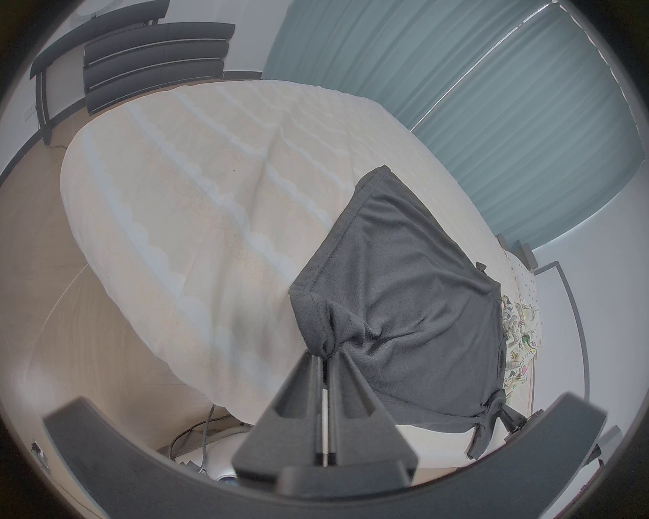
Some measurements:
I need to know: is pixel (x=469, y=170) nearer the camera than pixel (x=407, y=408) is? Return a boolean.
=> false
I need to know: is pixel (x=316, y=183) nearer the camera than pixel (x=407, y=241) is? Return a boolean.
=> true
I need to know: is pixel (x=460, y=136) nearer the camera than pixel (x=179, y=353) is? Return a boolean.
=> false
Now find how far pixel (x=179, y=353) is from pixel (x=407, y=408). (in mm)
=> Just about 211 mm.
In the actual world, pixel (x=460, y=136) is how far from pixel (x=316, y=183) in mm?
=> My estimate is 1604 mm.
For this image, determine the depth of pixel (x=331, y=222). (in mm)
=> Around 196 mm.
